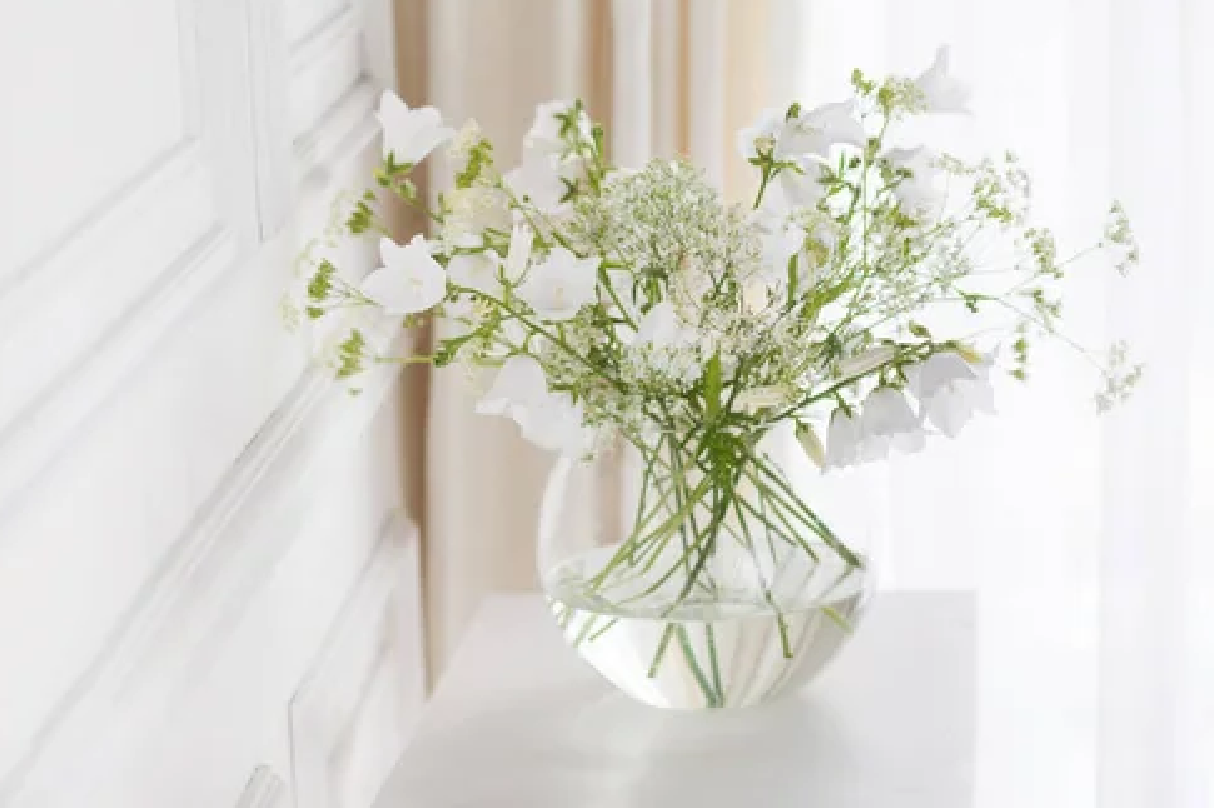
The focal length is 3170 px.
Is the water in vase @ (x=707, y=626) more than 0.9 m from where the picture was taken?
Yes

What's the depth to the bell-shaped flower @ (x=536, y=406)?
The depth is 1.56 m.

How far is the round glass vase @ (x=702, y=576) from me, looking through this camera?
Maybe 1.61 m.

